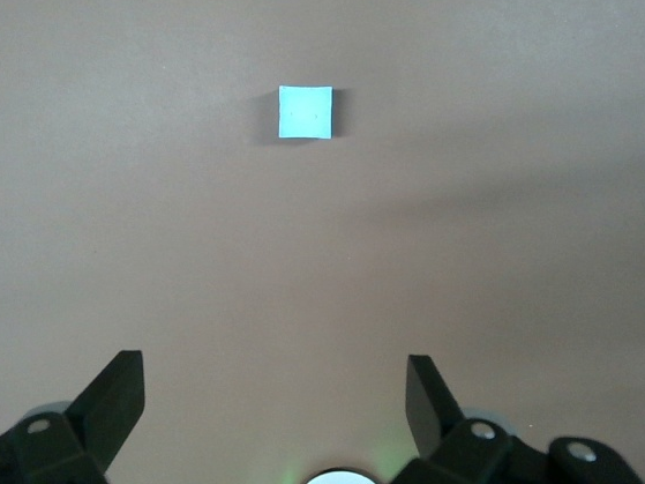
depth from camera for the light sky-blue block
Measure in metres. Number only.
0.536
How broad is the light sky-blue block (metres)? Number only.
0.061
